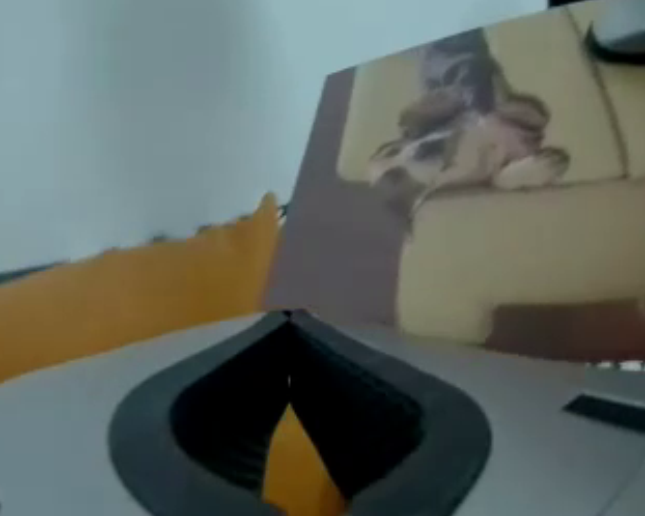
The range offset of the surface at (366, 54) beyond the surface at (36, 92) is 10 inches.
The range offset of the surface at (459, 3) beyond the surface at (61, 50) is 15 inches.
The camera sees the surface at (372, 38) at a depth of 19 inches.
